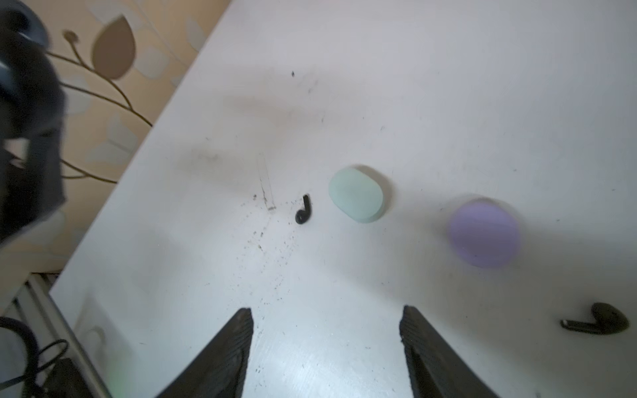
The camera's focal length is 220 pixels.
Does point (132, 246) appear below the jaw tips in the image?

no

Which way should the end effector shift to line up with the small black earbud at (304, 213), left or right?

left

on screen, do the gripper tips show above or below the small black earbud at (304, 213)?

below

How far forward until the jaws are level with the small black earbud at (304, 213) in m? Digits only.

0.154

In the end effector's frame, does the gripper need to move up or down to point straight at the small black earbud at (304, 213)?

down

